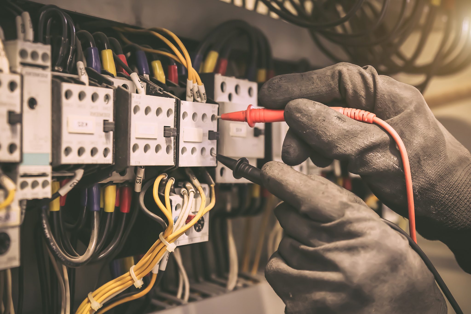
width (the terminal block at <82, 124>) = 41 millimetres.
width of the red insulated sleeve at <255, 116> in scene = 11 millimetres.
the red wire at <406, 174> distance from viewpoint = 243 millimetres.
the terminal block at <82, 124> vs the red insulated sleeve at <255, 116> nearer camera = The terminal block.
